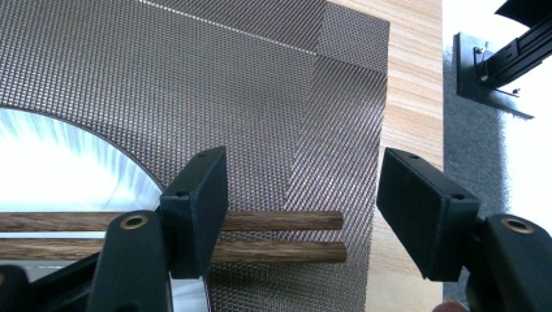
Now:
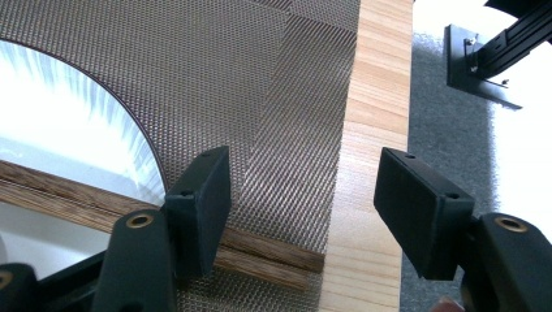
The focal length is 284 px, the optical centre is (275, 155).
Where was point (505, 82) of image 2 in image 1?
[516, 91]
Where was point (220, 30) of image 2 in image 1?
[246, 75]
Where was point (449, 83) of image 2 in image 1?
[459, 93]
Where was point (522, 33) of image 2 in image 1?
[534, 42]
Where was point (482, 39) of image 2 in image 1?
[491, 47]
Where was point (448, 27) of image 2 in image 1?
[457, 35]
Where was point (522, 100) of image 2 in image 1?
[534, 110]
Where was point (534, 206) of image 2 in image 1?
[547, 218]
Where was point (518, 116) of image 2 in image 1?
[529, 126]
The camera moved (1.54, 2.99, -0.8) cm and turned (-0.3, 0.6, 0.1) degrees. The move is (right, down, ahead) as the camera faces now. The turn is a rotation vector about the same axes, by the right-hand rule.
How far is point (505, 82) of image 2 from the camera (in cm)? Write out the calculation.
Match in image 1: (516, 91)
Lens distortion: small
Without the rotation = (516, 91) rotated by (0.3, -0.6, -0.1) degrees = (511, 90)
Disparity in y = 90 - 82 = 8 px, too small to triangulate
Estimated depth ≈ 107.0 cm
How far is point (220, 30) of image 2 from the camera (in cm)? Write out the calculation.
Match in image 1: (246, 75)
Lens distortion: small
Without the rotation = (246, 75) rotated by (0.3, -0.6, -0.1) degrees = (243, 73)
Disparity in y = 73 - 30 = 43 px
Pixels from centre = 73 - 155 = -82 px
Depth = (focal length · move down - pixels from centre · move ahead) / disparity = (284 · 2.99 - (-82) · (-0.8)) / 43 = (849.16 - 65.6) / 43 = 783.56 / 43 = 18.2 cm
